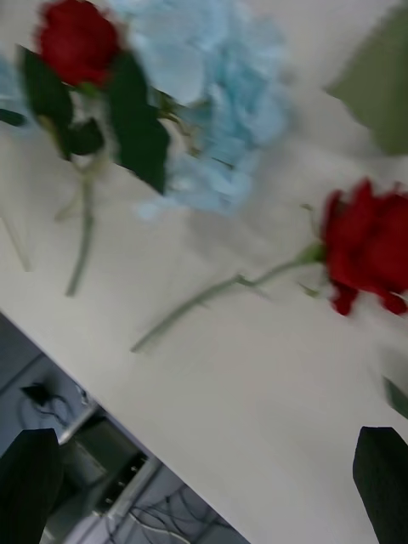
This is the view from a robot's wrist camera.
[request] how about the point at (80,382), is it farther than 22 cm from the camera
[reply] yep
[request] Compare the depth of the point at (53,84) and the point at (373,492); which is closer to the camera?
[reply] point at (373,492)
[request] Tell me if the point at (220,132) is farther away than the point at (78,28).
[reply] nope
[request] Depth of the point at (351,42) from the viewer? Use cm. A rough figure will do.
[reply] 22
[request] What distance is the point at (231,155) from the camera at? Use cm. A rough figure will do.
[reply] 24
